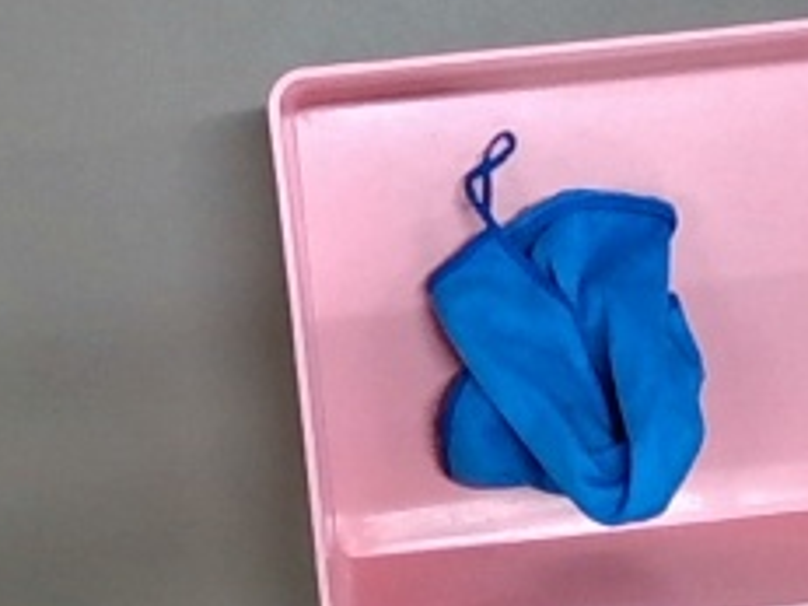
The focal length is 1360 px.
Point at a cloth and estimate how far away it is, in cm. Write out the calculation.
Pixel: (571, 355)
Endpoints: (554, 193), (581, 511)
Size in pixels = sqrt((581 - 554)**2 + (511 - 193)**2) = 319 px
Real size ~ 14.2 cm
Depth = focal length * real size / size in pixels = 1360 * 14.2 / 319 = 60.5 cm
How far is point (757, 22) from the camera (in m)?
0.613
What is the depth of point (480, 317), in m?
0.599
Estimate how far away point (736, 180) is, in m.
0.623
